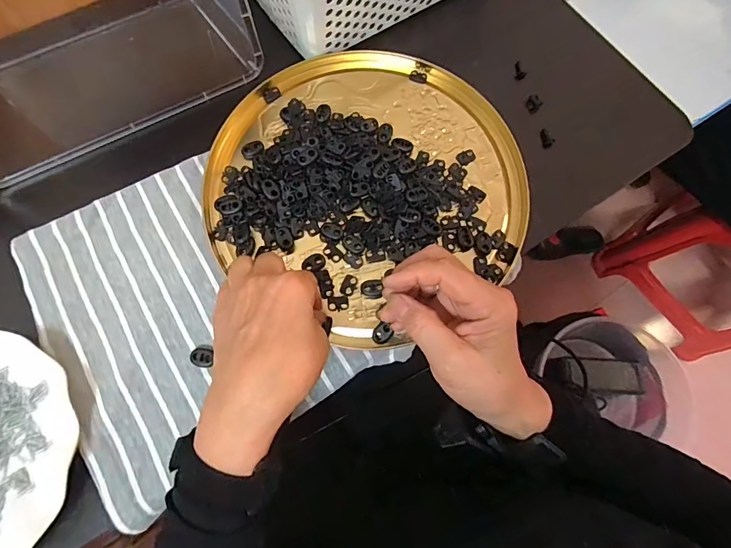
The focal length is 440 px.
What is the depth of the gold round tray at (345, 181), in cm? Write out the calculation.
Endpoints: (202, 199), (529, 199)
Real size ~ 31.0 cm
Size in pixels = 529 - 202 = 327 px
Distance from the camera = focal length * real size / size in pixels = 440 * 31.0 / 327 = 41.7 cm
